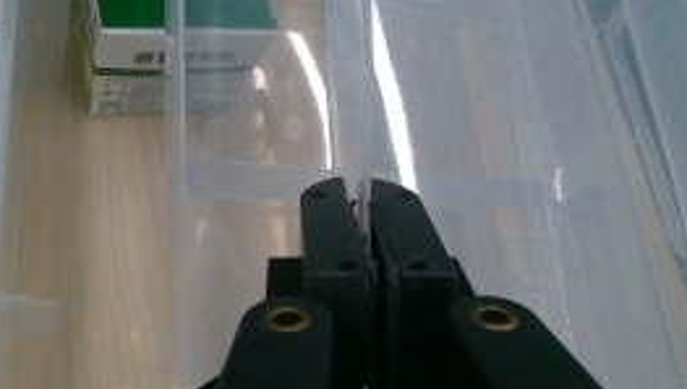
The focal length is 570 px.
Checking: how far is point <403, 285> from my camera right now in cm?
Roughly 8 cm.
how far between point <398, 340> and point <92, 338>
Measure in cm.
Just about 21 cm.
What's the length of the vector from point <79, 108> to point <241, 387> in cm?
It comes to 26 cm.
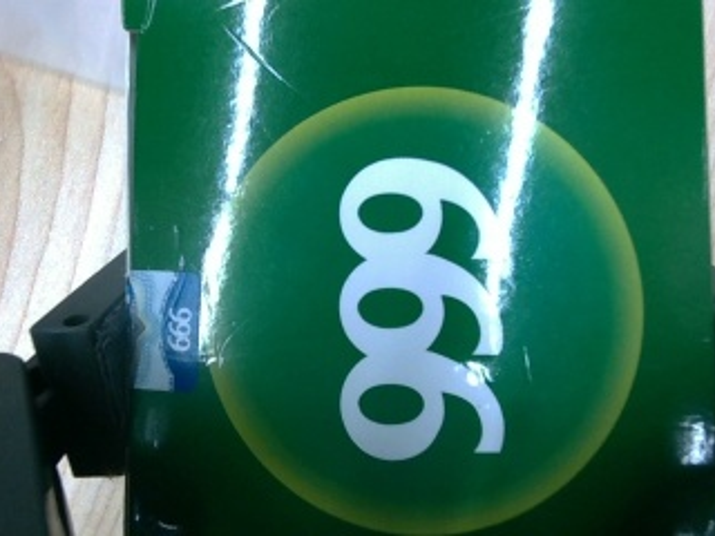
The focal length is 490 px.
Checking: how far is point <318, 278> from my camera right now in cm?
Roughly 7 cm.
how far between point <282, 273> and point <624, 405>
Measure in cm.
Just about 5 cm.
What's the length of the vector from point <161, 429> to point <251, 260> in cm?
It comes to 3 cm.
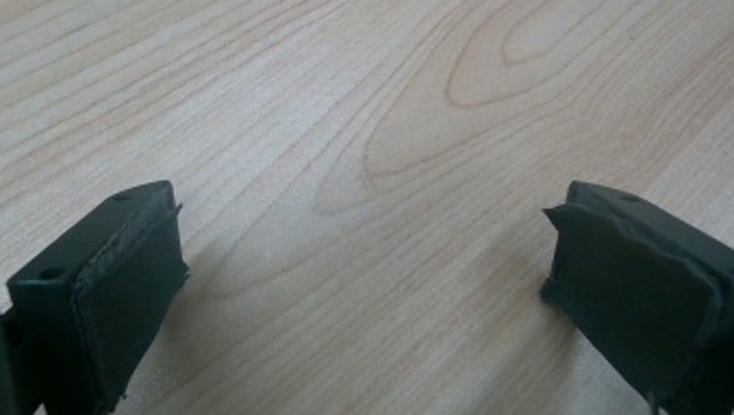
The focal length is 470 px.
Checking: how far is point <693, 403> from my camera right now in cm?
Roughly 6 cm.
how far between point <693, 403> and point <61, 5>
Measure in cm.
Just about 17 cm.
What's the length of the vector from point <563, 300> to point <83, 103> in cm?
It comes to 12 cm.
